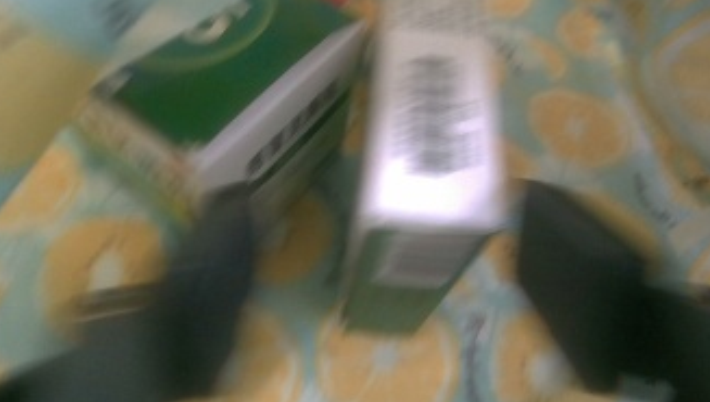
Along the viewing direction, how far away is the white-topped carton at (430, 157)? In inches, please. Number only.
4.0
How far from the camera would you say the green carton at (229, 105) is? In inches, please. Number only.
4.8
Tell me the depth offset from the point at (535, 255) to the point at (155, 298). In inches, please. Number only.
-1.0
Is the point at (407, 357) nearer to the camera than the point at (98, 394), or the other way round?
point at (98, 394)
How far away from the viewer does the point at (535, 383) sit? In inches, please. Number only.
6.9
